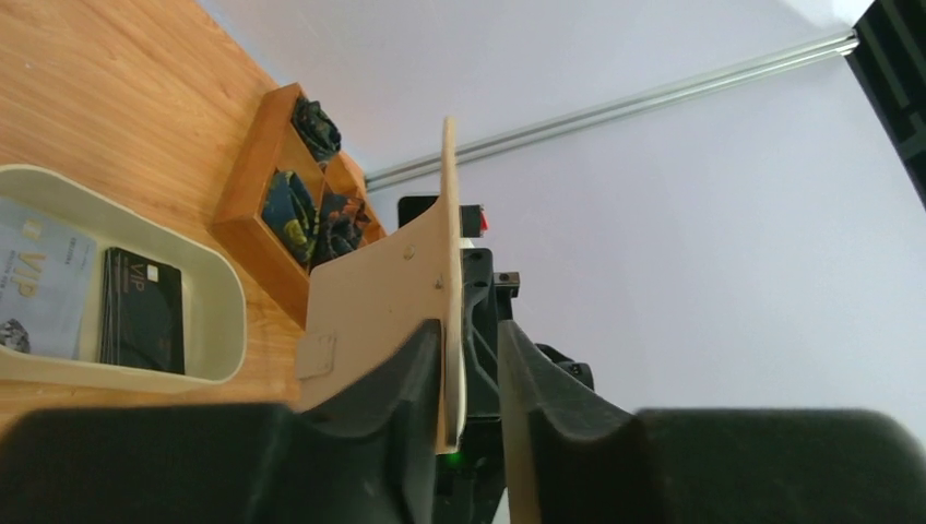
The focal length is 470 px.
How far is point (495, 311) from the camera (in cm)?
27.9
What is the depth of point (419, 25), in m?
0.624
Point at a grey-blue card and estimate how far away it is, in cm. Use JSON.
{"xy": [44, 278], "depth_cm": 25.8}
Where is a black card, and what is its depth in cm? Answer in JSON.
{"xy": [142, 311], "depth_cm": 31.8}
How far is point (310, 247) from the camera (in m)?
0.490
